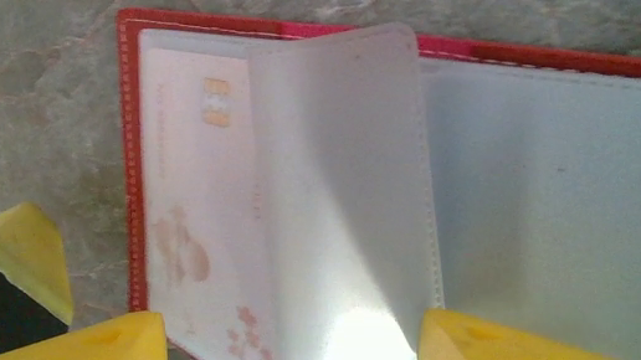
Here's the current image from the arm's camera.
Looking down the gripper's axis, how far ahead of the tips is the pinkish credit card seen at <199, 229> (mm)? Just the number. 47
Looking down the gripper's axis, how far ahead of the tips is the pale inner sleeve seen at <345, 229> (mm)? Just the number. 12
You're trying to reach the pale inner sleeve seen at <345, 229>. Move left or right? right
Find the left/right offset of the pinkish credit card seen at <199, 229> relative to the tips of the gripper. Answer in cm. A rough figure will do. 3 to the left
